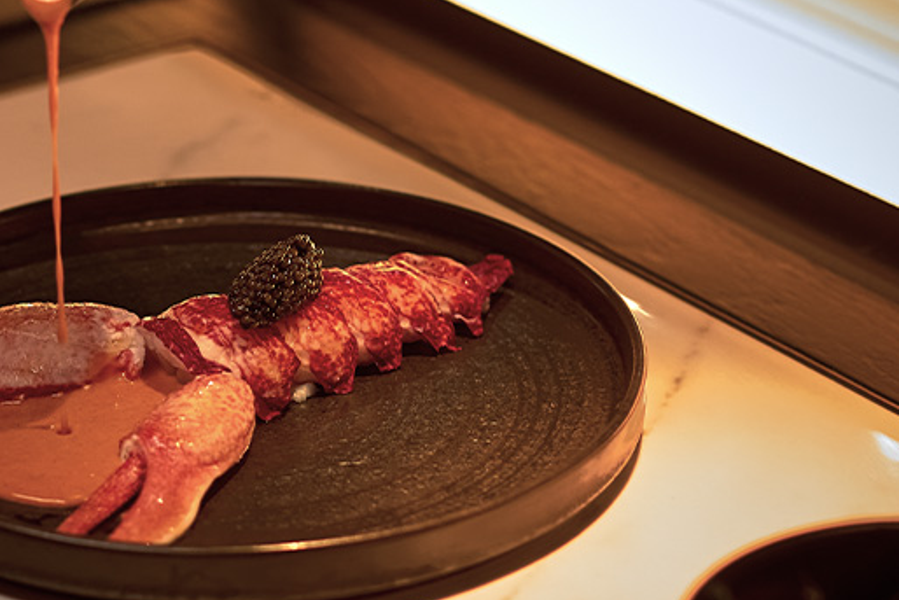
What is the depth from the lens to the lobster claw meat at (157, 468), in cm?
74.3
